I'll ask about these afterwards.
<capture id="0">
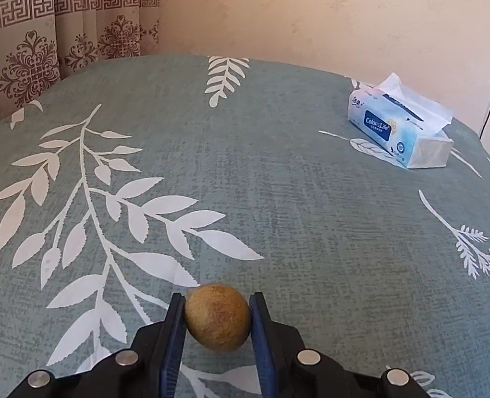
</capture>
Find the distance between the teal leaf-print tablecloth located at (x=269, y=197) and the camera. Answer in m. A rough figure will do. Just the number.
0.22
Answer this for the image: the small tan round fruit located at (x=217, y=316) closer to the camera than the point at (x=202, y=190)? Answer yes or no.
Yes
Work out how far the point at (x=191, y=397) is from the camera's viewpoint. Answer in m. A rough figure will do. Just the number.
0.11
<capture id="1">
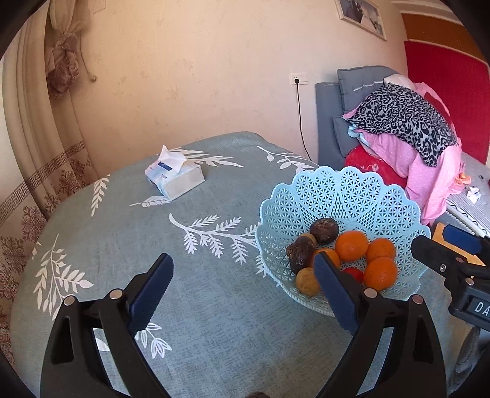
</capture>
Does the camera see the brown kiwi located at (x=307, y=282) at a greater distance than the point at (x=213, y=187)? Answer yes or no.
No
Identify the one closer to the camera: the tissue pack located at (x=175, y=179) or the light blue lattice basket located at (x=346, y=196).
light blue lattice basket
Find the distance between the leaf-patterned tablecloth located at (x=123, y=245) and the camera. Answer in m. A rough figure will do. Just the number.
0.28
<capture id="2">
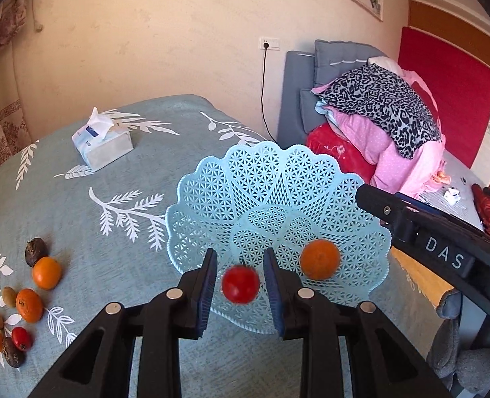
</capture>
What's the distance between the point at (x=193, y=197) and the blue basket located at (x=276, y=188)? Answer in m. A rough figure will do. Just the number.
0.11
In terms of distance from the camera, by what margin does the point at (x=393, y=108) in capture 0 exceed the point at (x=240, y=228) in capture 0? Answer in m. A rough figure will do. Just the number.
0.12
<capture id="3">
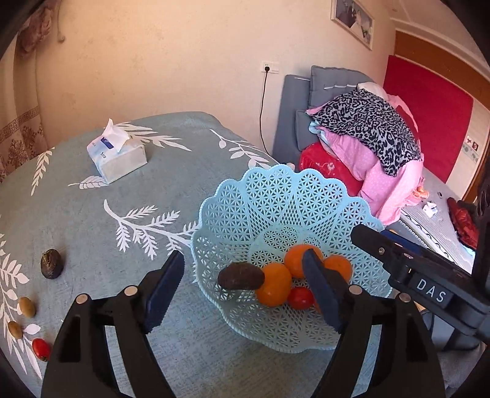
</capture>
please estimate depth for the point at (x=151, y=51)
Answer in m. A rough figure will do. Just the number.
0.69
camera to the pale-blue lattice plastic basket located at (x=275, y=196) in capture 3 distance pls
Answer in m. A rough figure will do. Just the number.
0.25
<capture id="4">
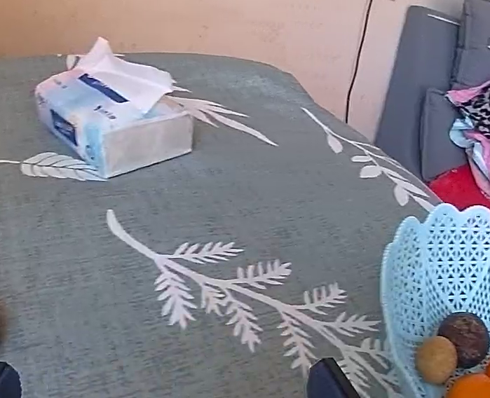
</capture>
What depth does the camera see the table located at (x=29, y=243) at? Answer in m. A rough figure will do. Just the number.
0.25
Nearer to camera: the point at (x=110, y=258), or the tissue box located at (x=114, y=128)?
point at (x=110, y=258)
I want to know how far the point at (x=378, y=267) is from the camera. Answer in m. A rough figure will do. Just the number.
0.31
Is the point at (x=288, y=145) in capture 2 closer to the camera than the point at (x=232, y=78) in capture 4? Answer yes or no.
No
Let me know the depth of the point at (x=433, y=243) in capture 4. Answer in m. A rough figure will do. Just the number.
0.28
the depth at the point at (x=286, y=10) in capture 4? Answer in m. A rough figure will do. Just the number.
1.24
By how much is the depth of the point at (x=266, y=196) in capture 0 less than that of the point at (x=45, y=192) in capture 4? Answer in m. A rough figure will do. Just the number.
0.07
